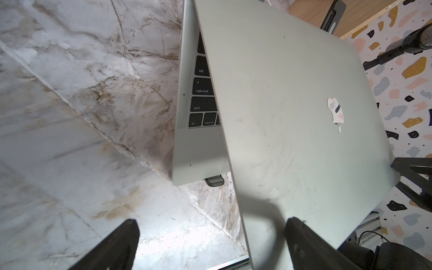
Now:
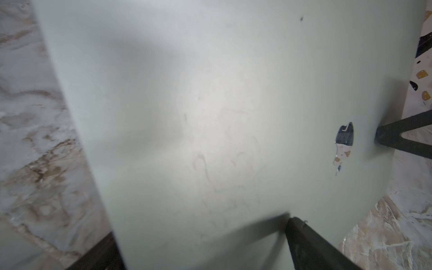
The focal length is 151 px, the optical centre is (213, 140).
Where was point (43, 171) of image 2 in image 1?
[100, 93]
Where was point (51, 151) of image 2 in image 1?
[103, 82]
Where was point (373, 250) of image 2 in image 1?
hidden
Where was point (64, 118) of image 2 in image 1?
[110, 59]
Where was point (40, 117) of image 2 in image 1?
[94, 55]
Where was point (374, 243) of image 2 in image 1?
hidden
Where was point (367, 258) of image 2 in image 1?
hidden
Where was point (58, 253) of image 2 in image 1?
[113, 143]
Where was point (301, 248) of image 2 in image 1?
on the gripper
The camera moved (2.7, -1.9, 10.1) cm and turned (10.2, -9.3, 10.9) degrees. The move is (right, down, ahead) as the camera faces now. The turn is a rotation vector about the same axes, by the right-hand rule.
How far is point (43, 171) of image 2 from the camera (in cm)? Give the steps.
Match in image 1: (100, 93)
Lens distortion: small
Corrected for the turn = (100, 93) rotated by (-10.2, 9.3, -10.9) degrees = (133, 141)
Parallax in x = 133 - 43 = 90 px
Pixels from centre = 133 - 213 = -80 px
Depth = (focal length · move right - pixels from centre · move ahead) / parallax = (151 · 2.7 - (-80) · 10.1) / 90 = (407.7 - (-808)) / 90 = 1215.7 / 90 = 13.5 cm
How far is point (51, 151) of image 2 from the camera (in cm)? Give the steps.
Match in image 1: (103, 82)
Lens distortion: small
Corrected for the turn = (103, 82) rotated by (-10.2, 9.3, -10.9) degrees = (135, 132)
Parallax in x = 135 - 51 = 84 px
Pixels from centre = 135 - 213 = -78 px
Depth = (focal length · move right - pixels from centre · move ahead) / parallax = (151 · 2.7 - (-78) · 10.1) / 84 = (407.7 - (-787.8)) / 84 = 1195.5 / 84 = 14.2 cm
